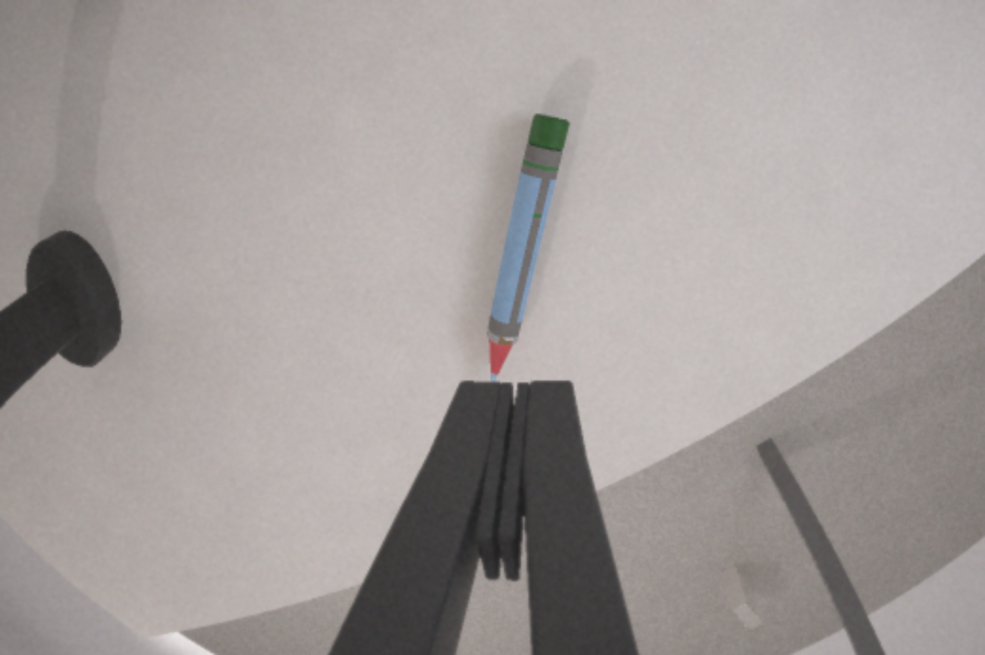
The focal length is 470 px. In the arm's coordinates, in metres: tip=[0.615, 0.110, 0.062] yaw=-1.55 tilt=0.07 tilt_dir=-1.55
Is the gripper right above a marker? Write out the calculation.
Marker: pixel (525, 233)
Going straight down, the gripper lands at: (518, 253)
Gap right in the image ≈ 0.003 m
Gap up in the image ≈ 0.009 m
Image right, in the arm's axes = (cos(yaw), sin(yaw)) = (cos(-1.55), sin(-1.55)) = (0.021, -1.000)
Image up, in the arm's axes = (-sin(yaw), cos(yaw)) = (1.000, 0.021)
Move = gap right · image right + gap up · image up = 0.003 · (0.021, -1.000) + 0.009 · (1.000, 0.021) = (0.009, -0.003) m
Target = tip + move = (0.615, 0.110) + (0.009, -0.003) = (0.624, 0.107) m
Distance to move = √(0.009² + (-0.003)²) = 0.009 m
Lined up (within 0.02 m)? 0.009 < 0.02, so yes
